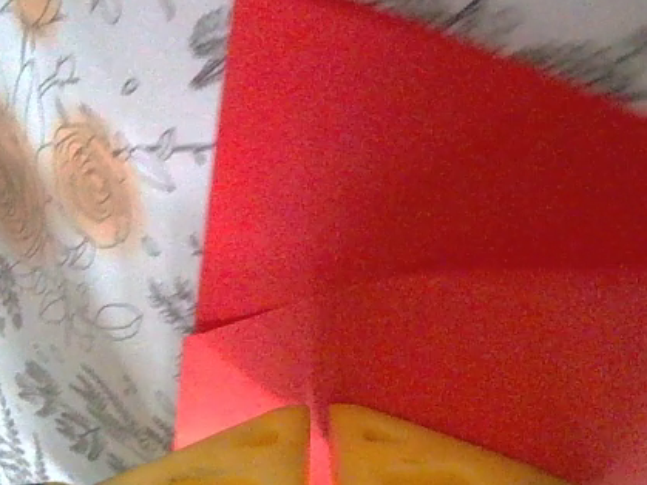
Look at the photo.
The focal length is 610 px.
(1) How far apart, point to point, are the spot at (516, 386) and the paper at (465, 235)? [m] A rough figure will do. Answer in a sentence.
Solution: The paper at (465, 235) lies at a distance from the spot at (516, 386) of about 0.02 m.
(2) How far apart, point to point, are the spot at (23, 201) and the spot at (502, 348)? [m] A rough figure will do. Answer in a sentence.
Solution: The spot at (502, 348) lies at a distance from the spot at (23, 201) of about 0.12 m.
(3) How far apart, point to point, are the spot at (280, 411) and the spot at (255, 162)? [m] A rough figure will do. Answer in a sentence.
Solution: The spot at (255, 162) lies at a distance from the spot at (280, 411) of about 0.04 m.
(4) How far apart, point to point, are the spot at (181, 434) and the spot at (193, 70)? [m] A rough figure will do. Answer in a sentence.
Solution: The spot at (193, 70) lies at a distance from the spot at (181, 434) of about 0.07 m.
